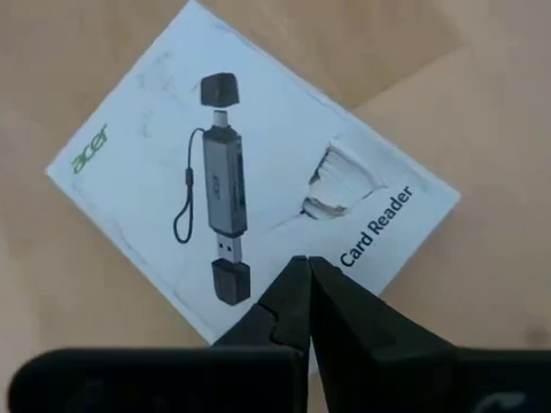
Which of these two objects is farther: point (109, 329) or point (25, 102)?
point (25, 102)

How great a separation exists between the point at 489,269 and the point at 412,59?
0.075 m

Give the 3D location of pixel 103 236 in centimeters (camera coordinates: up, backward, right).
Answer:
(-1.2, -14.0, -6.5)

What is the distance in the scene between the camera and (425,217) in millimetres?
114

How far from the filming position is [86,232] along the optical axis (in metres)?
0.142

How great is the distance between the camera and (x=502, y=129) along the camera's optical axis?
0.399ft

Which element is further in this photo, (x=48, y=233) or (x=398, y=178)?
(x=48, y=233)

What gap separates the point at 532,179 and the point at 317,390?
95 millimetres

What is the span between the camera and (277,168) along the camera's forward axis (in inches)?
4.93

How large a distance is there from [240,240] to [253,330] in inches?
2.47

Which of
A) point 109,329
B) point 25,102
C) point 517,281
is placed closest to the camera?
point 517,281

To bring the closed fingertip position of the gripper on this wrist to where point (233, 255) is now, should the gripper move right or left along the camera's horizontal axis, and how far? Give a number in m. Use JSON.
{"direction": "left", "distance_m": 0.023}

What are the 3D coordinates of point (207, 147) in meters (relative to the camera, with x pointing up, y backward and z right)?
(0.021, -0.129, -0.024)

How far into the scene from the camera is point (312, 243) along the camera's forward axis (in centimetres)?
12.0

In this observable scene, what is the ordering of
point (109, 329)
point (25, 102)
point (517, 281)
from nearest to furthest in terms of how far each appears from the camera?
point (517, 281) → point (109, 329) → point (25, 102)

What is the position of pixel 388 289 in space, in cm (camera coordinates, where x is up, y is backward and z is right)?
(-2.6, -11.9, 3.6)

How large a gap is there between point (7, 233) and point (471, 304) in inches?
6.82

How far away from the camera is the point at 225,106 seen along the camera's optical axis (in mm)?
132

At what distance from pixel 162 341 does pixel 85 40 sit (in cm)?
12.9

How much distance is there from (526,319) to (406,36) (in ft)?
0.331

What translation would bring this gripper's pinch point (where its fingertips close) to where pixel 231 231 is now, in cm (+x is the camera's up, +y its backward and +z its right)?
(1.0, -1.6, -2.4)

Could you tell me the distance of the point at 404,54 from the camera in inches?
5.21

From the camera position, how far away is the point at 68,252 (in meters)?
0.142

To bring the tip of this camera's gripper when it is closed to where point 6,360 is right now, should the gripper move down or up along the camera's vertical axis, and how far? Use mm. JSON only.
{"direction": "down", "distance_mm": 40}

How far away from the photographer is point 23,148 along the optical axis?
0.507 feet

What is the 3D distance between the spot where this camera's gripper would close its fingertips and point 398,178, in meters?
0.041

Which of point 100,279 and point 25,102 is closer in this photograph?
point 100,279
